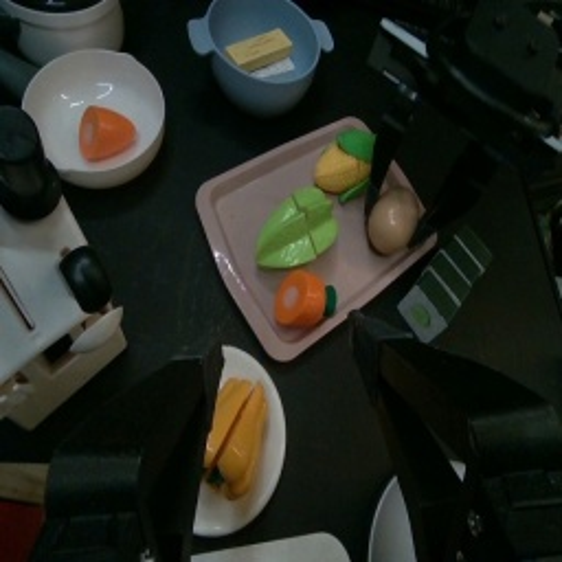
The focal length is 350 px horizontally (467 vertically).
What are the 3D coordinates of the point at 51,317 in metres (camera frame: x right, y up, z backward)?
(-0.120, -0.013, -0.177)

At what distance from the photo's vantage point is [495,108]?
18.2 cm

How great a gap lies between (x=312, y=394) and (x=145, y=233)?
181 millimetres

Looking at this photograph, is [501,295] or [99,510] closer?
[99,510]

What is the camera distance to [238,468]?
211 millimetres

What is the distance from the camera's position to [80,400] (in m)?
0.248

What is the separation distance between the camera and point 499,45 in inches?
6.84

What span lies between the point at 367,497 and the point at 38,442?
23.8 centimetres

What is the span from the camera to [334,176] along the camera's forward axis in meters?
0.344

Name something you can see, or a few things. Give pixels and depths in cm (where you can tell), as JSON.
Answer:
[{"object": "egg", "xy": [396, 222], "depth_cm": 30.9}, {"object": "blue bowl", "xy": [264, 95]}, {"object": "tray", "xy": [238, 209], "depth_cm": 33.5}, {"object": "white bowl", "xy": [64, 104], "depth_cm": 32.4}]

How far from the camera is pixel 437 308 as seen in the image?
0.294 meters

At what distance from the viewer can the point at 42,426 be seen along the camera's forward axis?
238 mm

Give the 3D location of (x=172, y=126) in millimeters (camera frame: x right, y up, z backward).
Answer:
(-116, 124, -361)

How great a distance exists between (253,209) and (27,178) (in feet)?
0.649

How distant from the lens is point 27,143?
0.160m

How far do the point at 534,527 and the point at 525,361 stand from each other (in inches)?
14.58

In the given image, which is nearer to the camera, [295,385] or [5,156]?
[5,156]

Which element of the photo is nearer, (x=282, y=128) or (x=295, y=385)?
(x=295, y=385)
